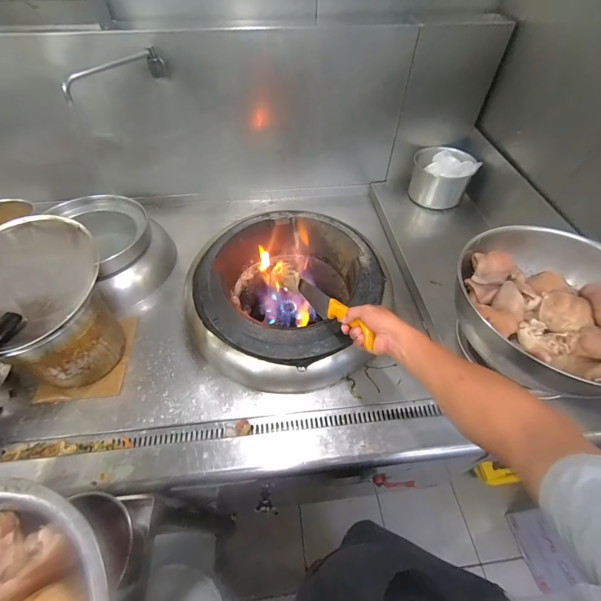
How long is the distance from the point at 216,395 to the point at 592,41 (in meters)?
1.13

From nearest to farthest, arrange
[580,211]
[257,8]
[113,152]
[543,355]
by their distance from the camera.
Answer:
1. [543,355]
2. [580,211]
3. [257,8]
4. [113,152]

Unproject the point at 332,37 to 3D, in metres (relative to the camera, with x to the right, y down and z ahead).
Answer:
(0.092, -0.750, 0.921)

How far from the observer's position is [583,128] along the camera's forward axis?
28.54 inches

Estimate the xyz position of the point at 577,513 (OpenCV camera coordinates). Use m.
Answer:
(0.219, 0.168, 0.255)

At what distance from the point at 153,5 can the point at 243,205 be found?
0.59 m

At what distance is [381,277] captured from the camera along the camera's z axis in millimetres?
824

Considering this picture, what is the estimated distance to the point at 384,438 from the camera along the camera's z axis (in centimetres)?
70.2

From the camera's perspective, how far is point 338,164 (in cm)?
115.1

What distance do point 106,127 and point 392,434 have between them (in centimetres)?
118.7

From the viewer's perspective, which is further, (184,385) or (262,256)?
(262,256)

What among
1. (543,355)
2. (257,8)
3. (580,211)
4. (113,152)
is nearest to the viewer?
(543,355)

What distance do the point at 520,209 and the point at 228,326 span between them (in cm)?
87.8

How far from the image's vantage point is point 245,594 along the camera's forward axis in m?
1.07

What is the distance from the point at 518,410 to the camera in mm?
380

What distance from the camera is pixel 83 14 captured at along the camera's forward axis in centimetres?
75.8

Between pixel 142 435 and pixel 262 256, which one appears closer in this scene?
pixel 142 435

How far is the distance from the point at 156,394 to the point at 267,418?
0.27m

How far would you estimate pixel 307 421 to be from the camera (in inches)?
28.31

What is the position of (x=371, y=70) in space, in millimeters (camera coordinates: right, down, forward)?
(211, -678, 953)

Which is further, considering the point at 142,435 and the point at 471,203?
the point at 471,203

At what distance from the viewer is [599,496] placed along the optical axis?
25.1 cm

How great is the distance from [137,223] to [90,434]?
0.57m
